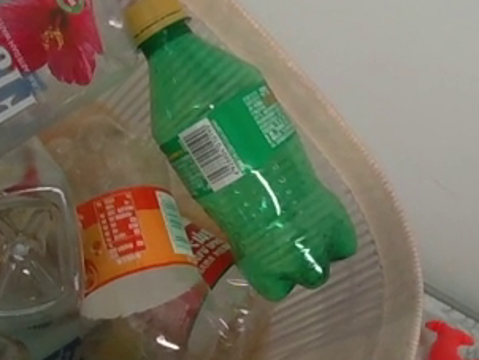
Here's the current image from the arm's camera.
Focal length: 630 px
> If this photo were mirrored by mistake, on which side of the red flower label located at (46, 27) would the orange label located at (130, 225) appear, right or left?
Left
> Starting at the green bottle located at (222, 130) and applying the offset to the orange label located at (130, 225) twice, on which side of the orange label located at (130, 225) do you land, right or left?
Left
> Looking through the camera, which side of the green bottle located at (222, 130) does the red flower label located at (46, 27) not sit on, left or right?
Right
